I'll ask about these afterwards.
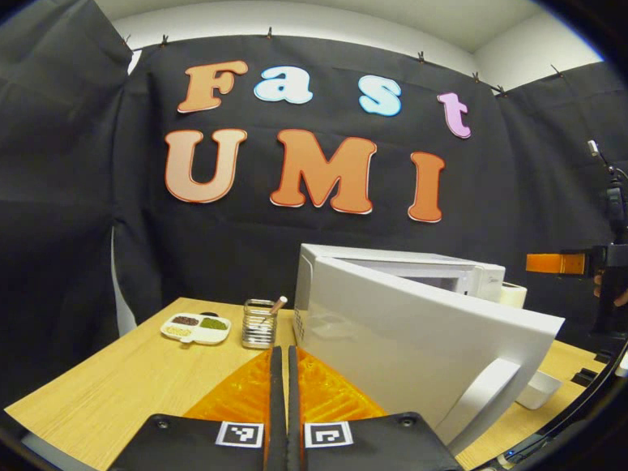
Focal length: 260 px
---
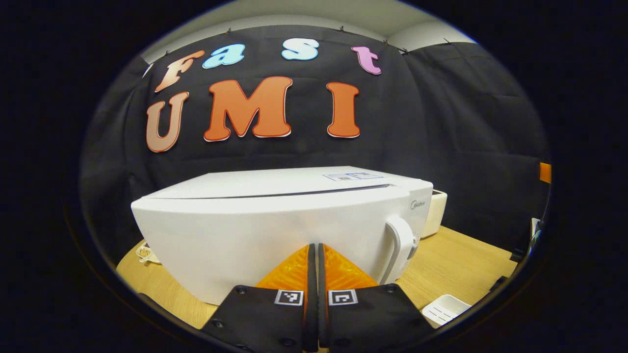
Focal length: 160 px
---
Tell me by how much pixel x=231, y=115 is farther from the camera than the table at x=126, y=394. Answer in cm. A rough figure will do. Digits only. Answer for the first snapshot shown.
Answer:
62
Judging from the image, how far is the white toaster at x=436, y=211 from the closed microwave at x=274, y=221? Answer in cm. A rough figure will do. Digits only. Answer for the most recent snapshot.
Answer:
47
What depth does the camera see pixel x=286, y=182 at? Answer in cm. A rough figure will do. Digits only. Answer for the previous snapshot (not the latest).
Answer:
88
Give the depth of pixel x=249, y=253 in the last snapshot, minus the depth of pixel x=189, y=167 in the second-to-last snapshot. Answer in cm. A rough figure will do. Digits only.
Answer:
-70
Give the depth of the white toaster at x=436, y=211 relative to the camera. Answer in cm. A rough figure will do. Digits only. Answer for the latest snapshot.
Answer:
35
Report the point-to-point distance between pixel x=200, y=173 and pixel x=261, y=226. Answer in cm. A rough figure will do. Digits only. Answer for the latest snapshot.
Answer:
59
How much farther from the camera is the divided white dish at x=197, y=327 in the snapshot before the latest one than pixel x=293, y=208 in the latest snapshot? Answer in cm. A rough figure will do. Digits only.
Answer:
40
